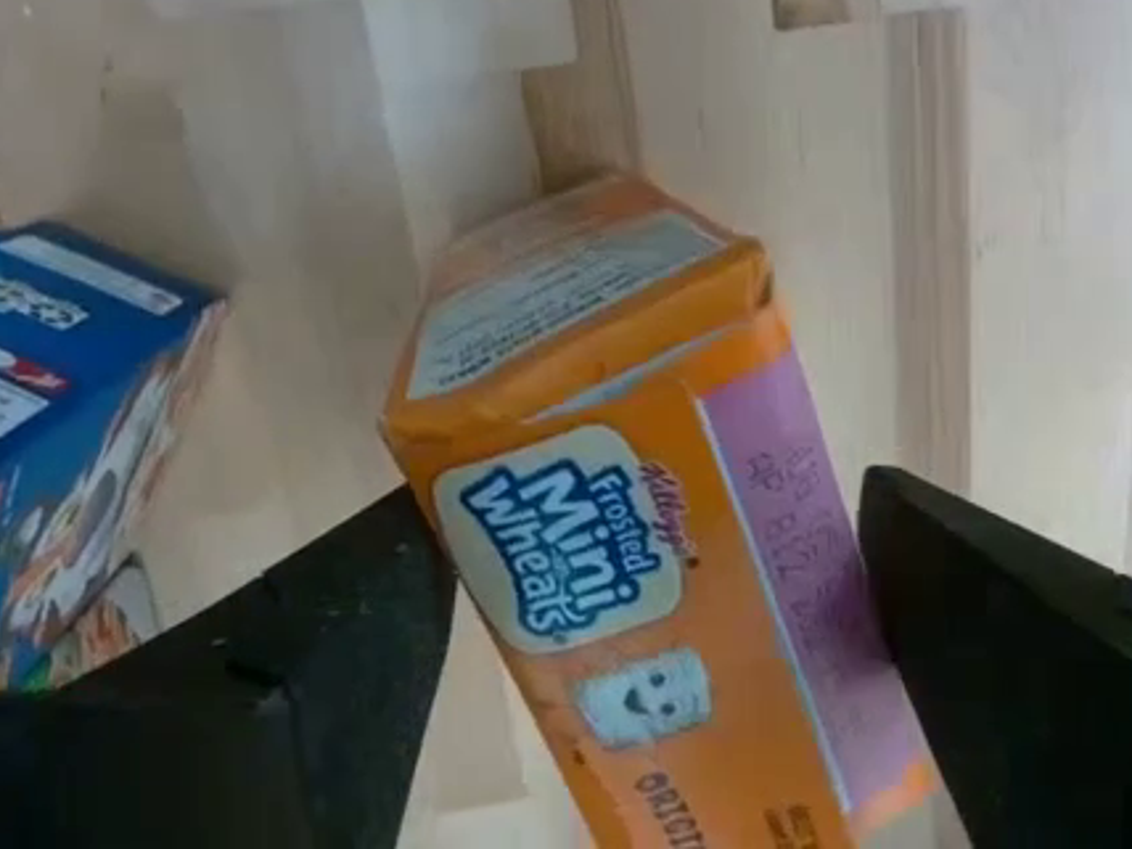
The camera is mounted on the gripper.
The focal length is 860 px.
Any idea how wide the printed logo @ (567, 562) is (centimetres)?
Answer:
Best guess: 2.1 centimetres.
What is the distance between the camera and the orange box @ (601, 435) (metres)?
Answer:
Approximately 0.082 metres.
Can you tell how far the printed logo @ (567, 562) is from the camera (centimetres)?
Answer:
Roughly 8.6 centimetres.
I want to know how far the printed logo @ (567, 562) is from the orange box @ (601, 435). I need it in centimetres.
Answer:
Best guess: 1.4 centimetres.
